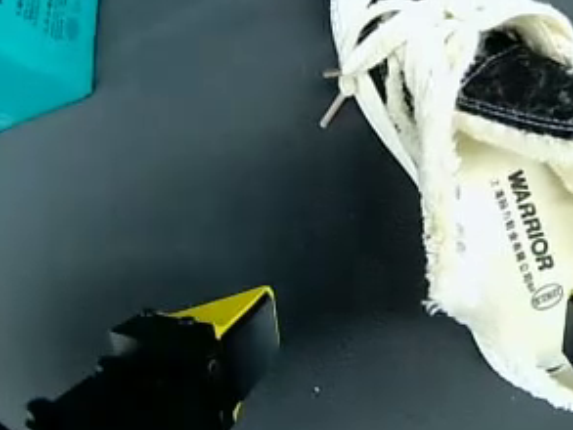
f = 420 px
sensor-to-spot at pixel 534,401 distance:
191 millimeters
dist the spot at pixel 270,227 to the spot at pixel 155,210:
69 millimeters
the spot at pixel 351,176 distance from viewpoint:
208 millimeters
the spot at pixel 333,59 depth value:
209 millimeters
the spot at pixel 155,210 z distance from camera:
230 millimeters
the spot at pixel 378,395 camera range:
208 millimeters
